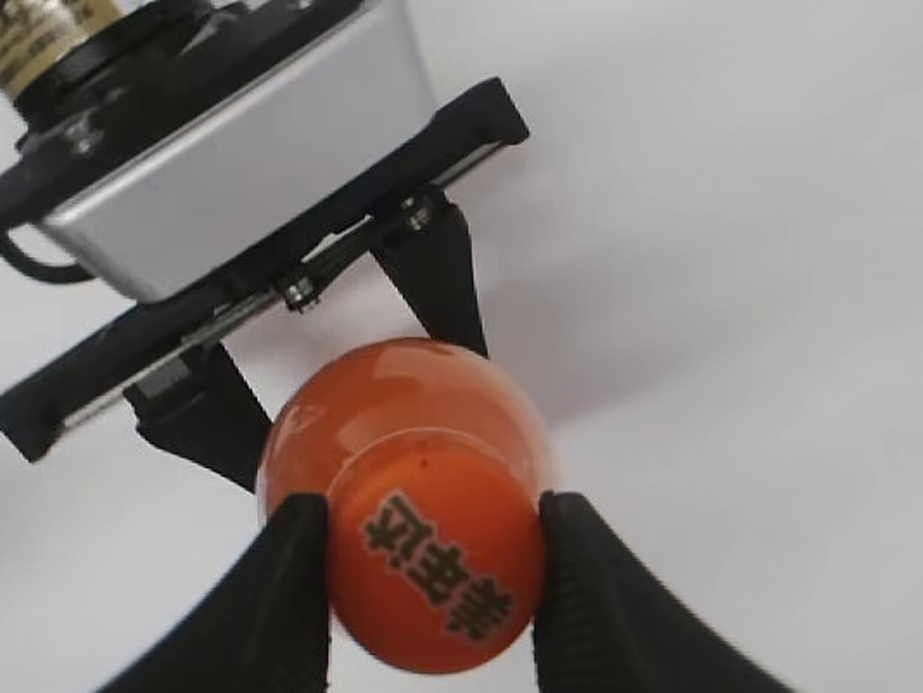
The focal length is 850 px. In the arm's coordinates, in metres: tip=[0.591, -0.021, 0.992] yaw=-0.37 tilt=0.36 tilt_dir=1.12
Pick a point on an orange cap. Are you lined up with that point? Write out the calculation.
Orange cap: at (432, 569)
Where the gripper would land: (436, 561)
Error right in the picture ≈ -0.001 m
Error up in the picture ≈ 0.003 m
Picture right, in the arm's axes = (cos(yaw), sin(yaw)) = (cos(-0.37), sin(-0.37)) = (0.932, -0.362)
Picture up, in the arm's axes = (-sin(yaw), cos(yaw)) = (0.362, 0.932)
Move = error right · picture right + error up · picture up = -0.001 · (0.932, -0.362) + 0.003 · (0.362, 0.932) = (0.000, 0.003) m
Goal = tip + move = (0.591, -0.021) + (0.000, 0.003) = (0.591, -0.018) m
Distance to move = √(0.000² + 0.003²) = 0.003 m
Lined up (within 0.02 m)? 0.003 < 0.02, so yes
